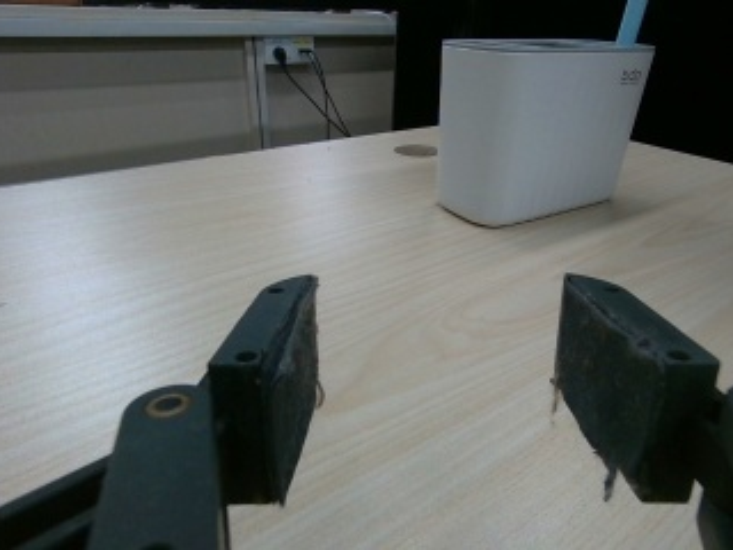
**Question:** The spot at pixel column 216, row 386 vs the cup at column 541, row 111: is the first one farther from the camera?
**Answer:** no

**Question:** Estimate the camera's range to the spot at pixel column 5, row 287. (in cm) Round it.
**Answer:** Approximately 25cm.

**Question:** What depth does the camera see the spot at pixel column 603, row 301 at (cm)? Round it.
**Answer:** Around 9cm.

